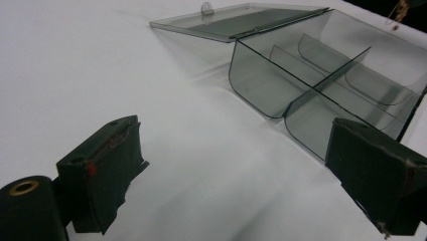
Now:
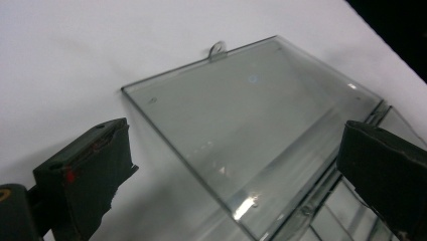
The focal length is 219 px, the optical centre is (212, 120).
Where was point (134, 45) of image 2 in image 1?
[154, 9]
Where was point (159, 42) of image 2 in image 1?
[169, 8]
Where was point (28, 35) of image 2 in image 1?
[99, 8]
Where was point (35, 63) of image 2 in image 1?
[104, 16]
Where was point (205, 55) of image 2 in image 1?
[199, 10]
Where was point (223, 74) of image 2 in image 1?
[211, 18]
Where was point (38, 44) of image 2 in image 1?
[104, 10]
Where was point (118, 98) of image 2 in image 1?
[147, 26]
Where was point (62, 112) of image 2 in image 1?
[119, 30]
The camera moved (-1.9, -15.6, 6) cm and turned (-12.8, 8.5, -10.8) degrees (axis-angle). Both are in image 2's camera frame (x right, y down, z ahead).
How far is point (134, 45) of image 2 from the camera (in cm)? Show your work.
Match in image 1: (154, 9)
Lens distortion: small
Corrected for the turn = (154, 9) rotated by (12.8, -8.5, 10.8) degrees = (137, -85)
Disparity in y = -85 - 45 = -130 px
Pixels from centre = -85 - 120 = -205 px
Depth = (focal length * move down - pixels from centre * move ahead) / disparity = (219 * (-15.6) - (-205) * 6) / (-130) = (-3416.4 - (-1230)) / (-130) = -2186.4 / (-130) = 16.8 cm
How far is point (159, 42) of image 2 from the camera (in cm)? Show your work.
Match in image 1: (169, 8)
Lens distortion: small
Corrected for the turn = (169, 8) rotated by (12.8, -8.5, 10.8) degrees = (156, -80)
Disparity in y = -80 - 42 = -122 px
Pixels from centre = -80 - 120 = -200 px
Depth = (focal length * move down - pixels from centre * move ahead) / disparity = (219 * (-15.6) - (-200) * 6) / (-122) = (-3416.4 - (-1200)) / (-122) = -2216.4 / (-122) = 18.2 cm
